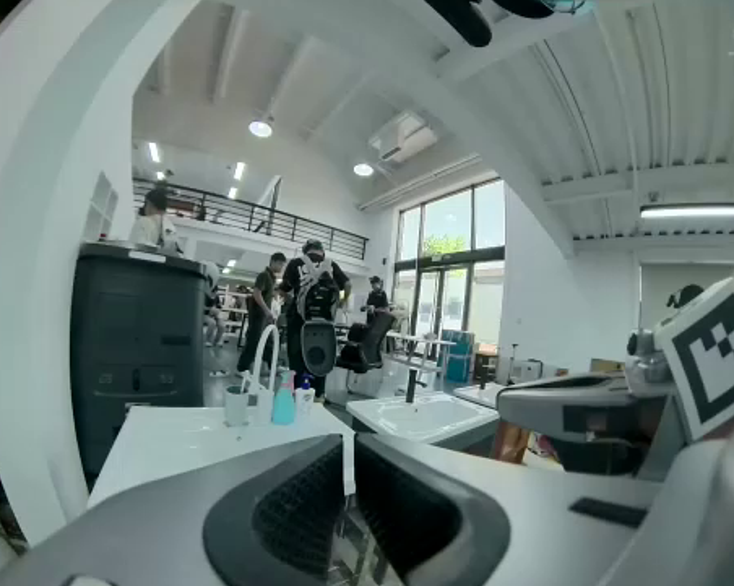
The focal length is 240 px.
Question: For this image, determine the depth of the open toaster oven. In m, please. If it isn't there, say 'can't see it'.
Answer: can't see it

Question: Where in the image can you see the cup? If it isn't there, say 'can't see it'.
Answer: [237, 405]

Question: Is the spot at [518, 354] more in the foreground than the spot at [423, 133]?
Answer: yes

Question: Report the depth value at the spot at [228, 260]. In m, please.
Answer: roughly 5.53 metres

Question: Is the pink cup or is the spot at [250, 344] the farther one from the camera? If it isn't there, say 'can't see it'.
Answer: can't see it

